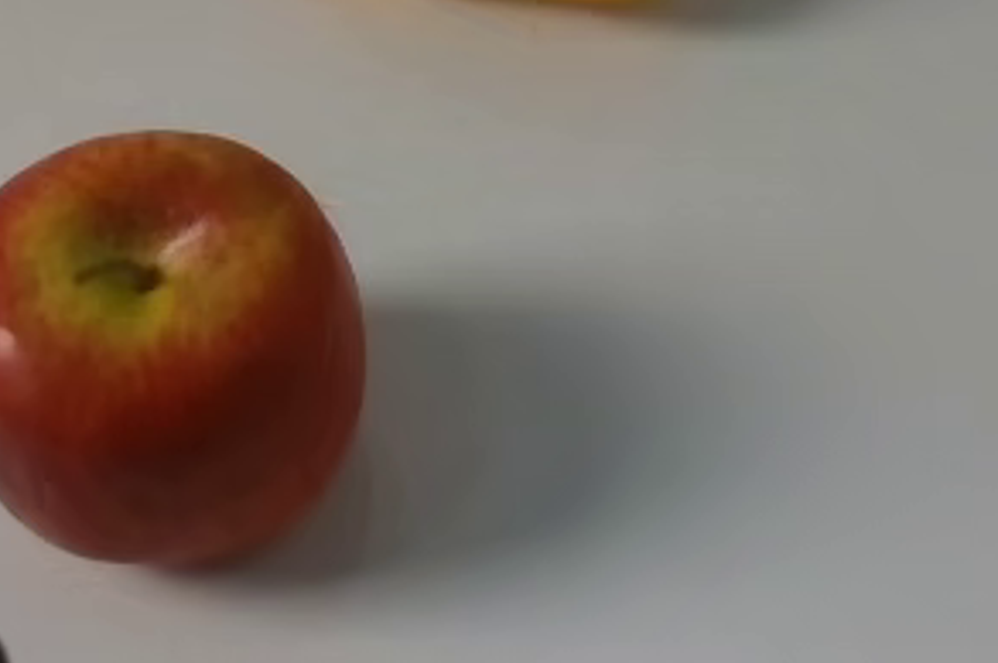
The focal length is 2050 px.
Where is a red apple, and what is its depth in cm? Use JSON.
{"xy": [152, 343], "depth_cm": 36.9}
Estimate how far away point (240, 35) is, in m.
0.52
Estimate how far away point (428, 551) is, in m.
0.42
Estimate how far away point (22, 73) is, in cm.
51.0
